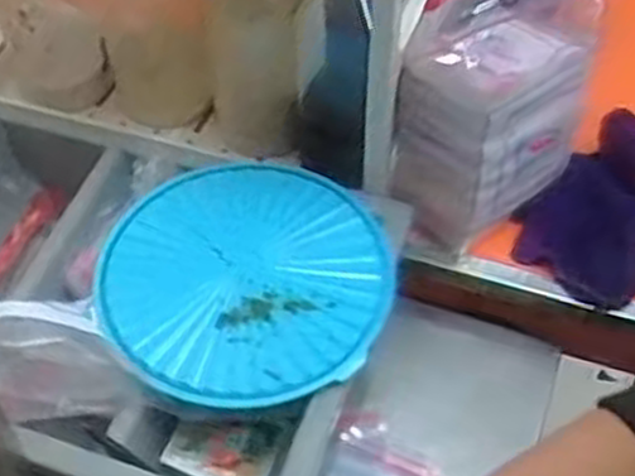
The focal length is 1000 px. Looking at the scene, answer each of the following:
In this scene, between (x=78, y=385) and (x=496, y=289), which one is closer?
(x=78, y=385)

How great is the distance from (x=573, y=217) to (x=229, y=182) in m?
0.271

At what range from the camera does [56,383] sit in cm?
65.3

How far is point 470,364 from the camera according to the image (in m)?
0.794

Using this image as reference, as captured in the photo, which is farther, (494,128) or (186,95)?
(186,95)

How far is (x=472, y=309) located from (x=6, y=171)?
0.406 metres

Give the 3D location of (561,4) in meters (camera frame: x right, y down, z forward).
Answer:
(0.177, -0.170, 0.730)

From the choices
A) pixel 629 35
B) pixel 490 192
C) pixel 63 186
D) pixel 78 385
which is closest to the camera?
pixel 78 385

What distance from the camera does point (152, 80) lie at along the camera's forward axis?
35.97 inches

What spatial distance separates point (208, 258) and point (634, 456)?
36.3 centimetres

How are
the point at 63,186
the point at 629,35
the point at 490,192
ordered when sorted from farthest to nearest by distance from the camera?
the point at 629,35
the point at 63,186
the point at 490,192

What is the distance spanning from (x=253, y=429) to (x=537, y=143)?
0.292m

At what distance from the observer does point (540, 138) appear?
0.732 meters

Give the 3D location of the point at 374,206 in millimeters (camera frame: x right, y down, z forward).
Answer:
(42, -24, 746)

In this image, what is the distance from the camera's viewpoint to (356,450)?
73.7cm

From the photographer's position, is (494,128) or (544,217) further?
(544,217)

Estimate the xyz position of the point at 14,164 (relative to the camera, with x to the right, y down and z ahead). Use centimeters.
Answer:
(-26.0, -6.3, 84.3)

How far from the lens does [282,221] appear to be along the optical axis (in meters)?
0.735

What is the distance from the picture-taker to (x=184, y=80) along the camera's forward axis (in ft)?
3.003

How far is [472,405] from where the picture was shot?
764 millimetres

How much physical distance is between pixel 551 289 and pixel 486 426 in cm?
11.4

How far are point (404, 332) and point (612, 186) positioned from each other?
0.201m

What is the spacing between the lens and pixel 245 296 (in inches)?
27.21
